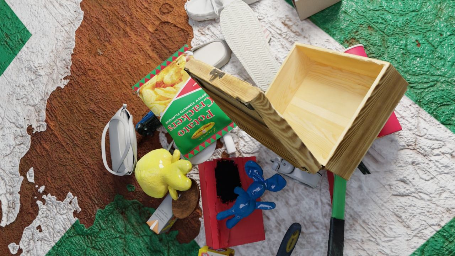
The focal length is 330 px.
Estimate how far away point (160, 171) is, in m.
0.82
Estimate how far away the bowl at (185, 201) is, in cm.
84.1
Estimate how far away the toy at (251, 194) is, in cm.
72.9
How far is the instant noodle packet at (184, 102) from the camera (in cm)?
88.4
